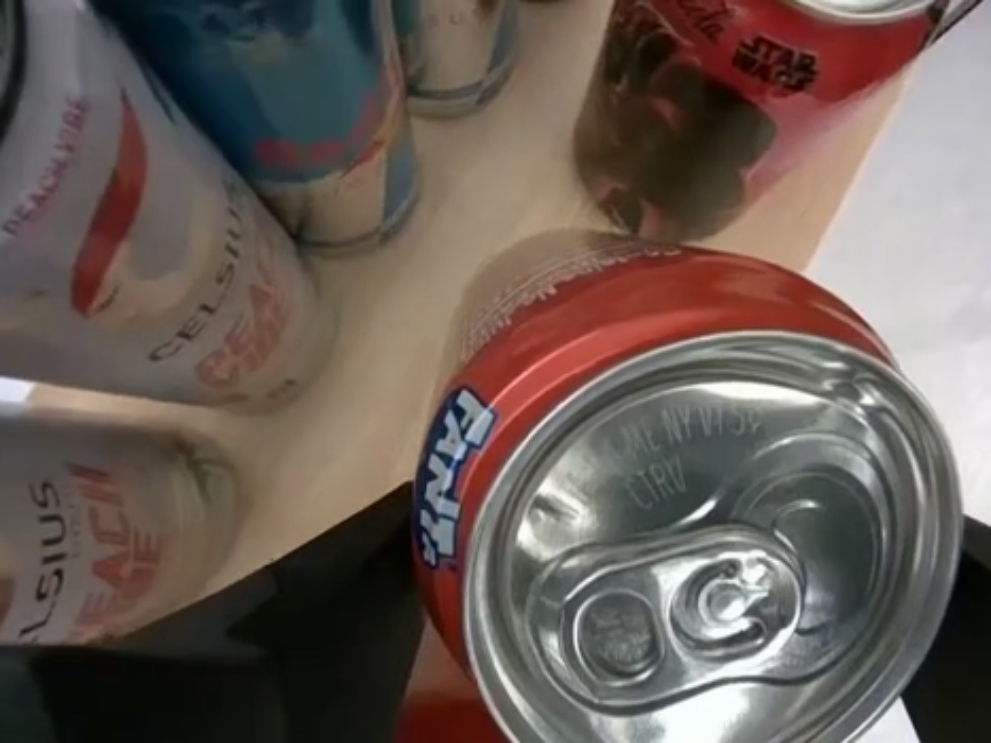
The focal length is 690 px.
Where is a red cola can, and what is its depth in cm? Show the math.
Position in the image: (686, 519)
Opposite edges: (414, 492), (959, 507)
Span in pixels = sqrt((959 - 414)^2 + (507 - 492)^2) = 545 px
Physical span ≈ 5.9 cm
Depth = focal length * physical span / span in pixels = 690 * 5.9 / 545 = 7.5 cm
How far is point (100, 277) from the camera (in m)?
0.089
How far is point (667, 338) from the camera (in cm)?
6.8
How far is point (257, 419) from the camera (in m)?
0.212
